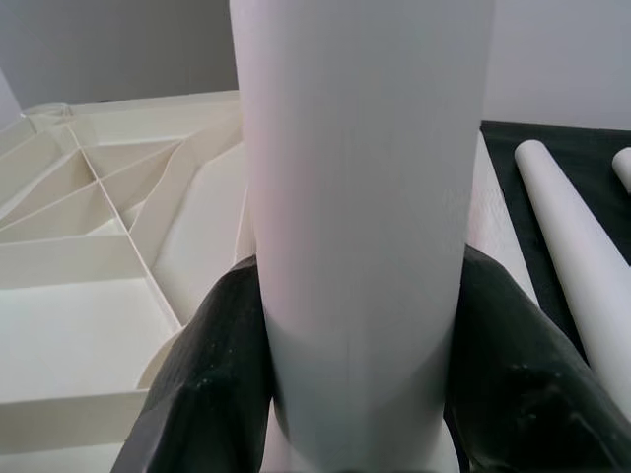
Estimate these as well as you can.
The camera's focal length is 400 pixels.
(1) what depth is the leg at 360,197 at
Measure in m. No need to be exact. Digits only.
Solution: 0.06
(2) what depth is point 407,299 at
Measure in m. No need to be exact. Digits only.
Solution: 0.06
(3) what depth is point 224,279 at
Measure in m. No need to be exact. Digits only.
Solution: 0.07
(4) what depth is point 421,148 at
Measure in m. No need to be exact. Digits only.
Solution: 0.06
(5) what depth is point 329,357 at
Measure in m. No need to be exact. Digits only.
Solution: 0.06
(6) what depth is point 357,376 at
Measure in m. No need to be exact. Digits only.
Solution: 0.06
